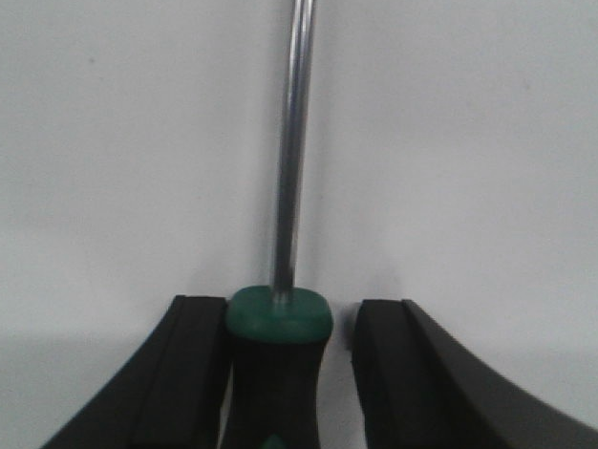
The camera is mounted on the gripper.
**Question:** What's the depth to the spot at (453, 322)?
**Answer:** 12.7cm

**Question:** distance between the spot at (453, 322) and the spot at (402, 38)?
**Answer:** 7.3cm

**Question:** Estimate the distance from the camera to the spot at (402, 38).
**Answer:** 11.1cm

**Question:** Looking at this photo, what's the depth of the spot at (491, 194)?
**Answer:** 12.0cm

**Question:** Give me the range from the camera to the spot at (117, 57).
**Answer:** 11.0cm

